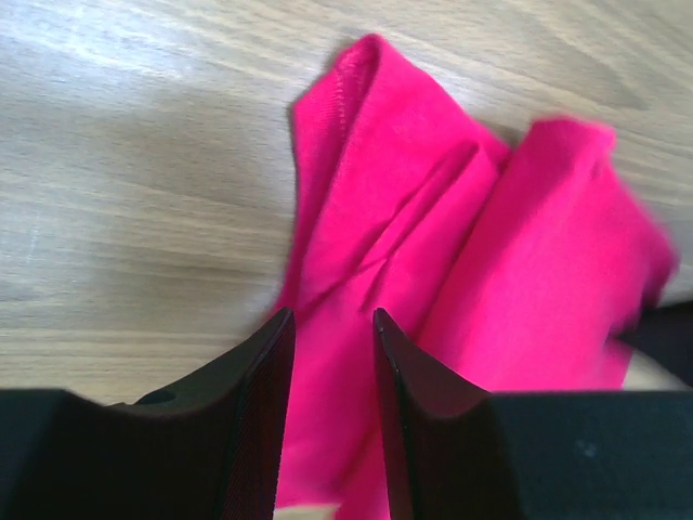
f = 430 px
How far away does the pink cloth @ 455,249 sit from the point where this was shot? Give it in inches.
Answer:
8.1 in
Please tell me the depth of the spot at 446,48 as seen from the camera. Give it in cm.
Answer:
17.4 cm
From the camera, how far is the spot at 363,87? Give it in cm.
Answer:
16.2 cm
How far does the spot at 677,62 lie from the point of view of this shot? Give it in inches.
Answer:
8.8 in
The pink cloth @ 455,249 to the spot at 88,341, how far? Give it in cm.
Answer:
16.2 cm
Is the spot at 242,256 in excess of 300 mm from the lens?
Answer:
No
